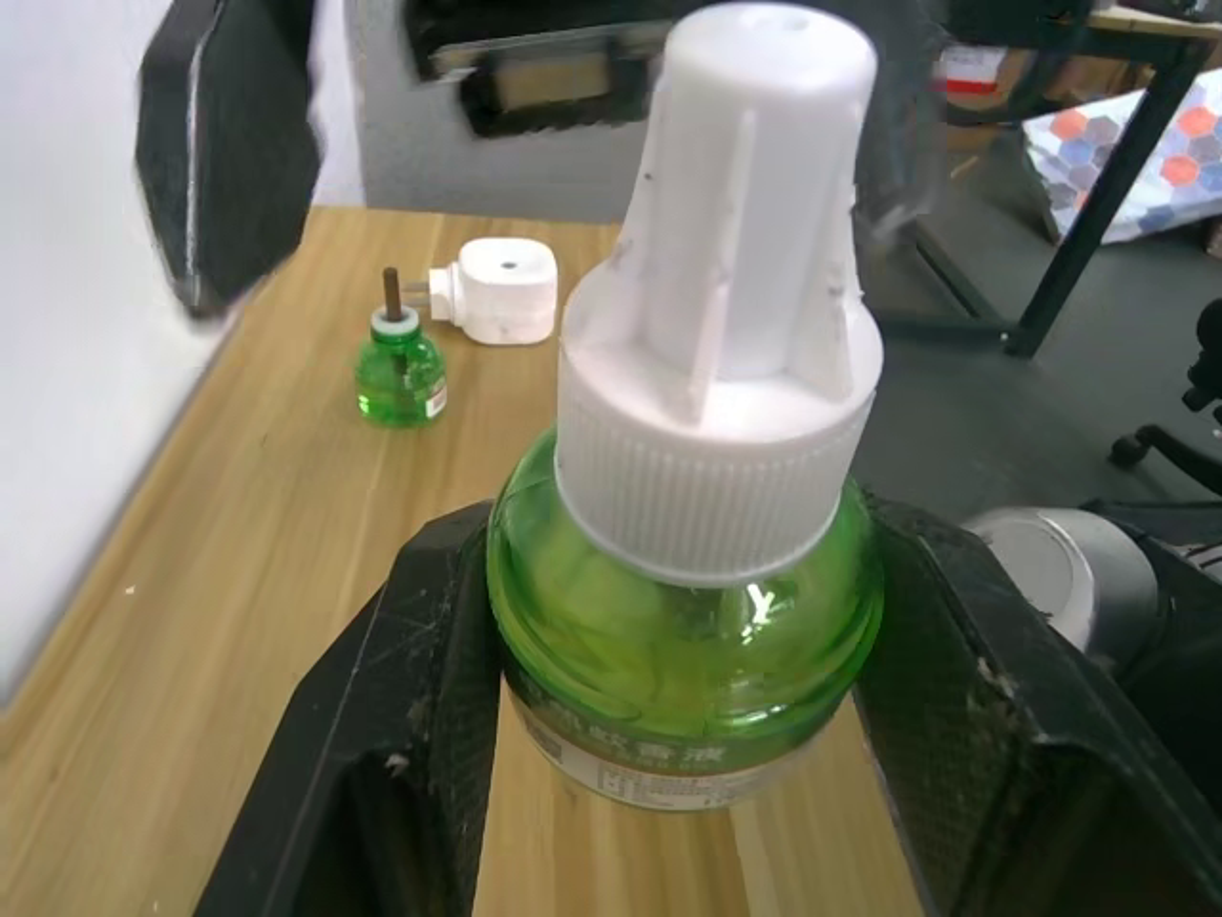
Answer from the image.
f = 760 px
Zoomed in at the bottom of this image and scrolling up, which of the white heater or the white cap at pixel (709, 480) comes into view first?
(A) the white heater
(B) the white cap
(B) the white cap
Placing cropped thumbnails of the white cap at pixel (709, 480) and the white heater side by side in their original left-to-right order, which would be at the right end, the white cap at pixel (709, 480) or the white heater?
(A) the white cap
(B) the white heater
(A) the white cap
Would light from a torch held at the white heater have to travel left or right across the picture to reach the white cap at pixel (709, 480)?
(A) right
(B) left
(A) right
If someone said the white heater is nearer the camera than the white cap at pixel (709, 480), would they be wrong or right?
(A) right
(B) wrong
(B) wrong
